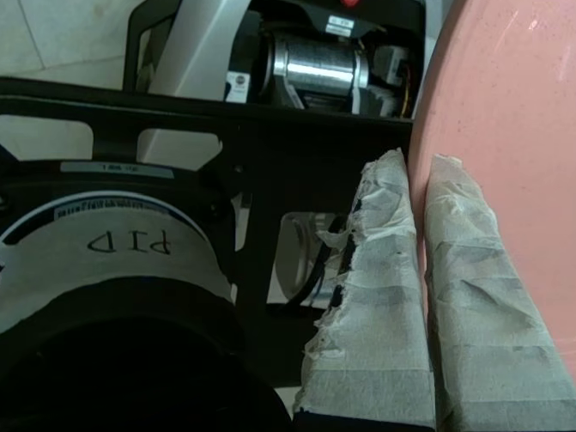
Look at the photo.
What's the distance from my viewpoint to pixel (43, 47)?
Around 99.8cm.
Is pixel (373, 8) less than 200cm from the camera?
yep
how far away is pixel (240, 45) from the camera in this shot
About 85.7cm.
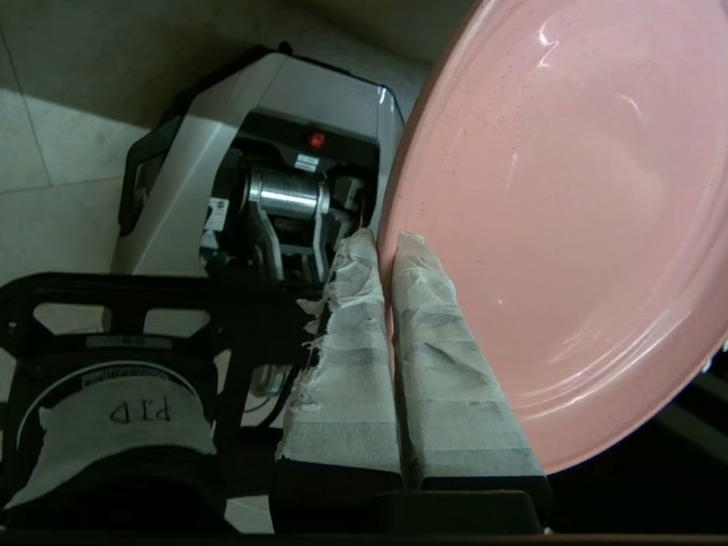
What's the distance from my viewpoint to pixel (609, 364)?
Around 20.9cm.
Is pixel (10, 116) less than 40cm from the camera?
nope
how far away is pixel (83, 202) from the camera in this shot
About 98.9cm.
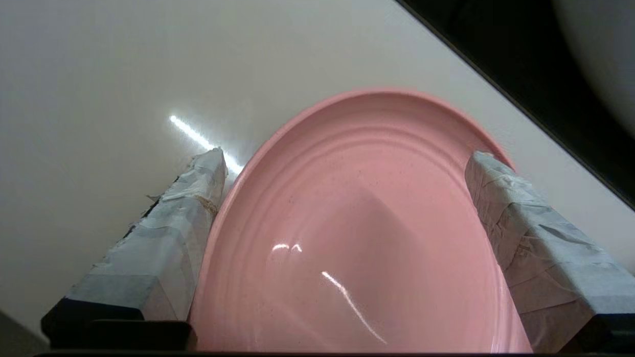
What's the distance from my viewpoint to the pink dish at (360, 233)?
Around 18.5cm.
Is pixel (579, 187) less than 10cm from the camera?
nope
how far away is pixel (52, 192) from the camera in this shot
About 14.9cm.
